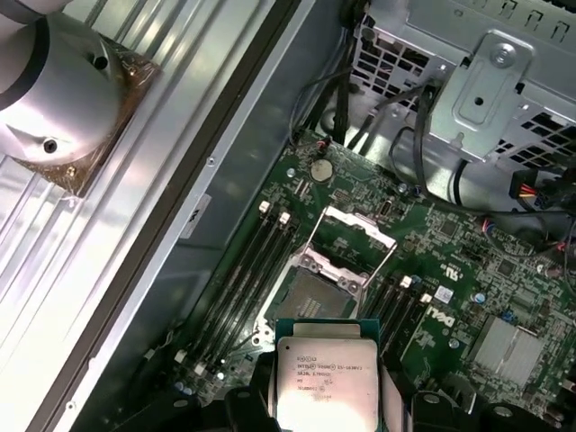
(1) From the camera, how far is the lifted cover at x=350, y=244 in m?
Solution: Roughly 0.317 m.
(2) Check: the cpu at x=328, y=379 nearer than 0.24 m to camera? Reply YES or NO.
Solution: YES.
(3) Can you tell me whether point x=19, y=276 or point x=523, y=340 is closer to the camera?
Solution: It's point x=523, y=340.
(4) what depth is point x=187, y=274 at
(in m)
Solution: I'd say 0.265 m.
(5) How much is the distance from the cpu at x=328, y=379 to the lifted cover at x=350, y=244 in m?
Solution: It's about 0.183 m.
